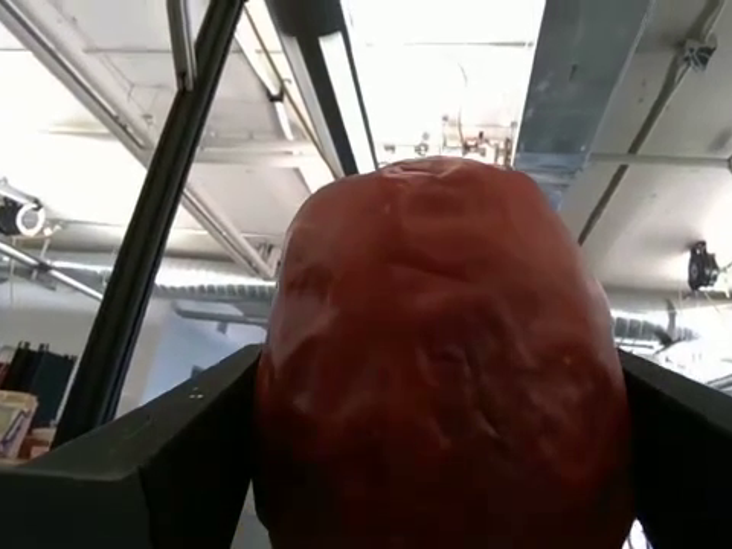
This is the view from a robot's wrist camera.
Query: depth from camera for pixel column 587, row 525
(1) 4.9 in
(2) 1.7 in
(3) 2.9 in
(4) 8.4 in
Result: 3
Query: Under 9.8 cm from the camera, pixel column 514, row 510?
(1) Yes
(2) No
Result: 1
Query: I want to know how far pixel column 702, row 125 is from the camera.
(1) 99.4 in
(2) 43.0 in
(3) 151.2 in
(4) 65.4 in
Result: 1
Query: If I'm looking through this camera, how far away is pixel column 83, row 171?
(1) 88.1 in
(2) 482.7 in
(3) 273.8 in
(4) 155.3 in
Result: 4
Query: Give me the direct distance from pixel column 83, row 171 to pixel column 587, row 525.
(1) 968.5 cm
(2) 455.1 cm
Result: 2
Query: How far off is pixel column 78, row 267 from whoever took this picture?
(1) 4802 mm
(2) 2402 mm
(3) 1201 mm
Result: 1
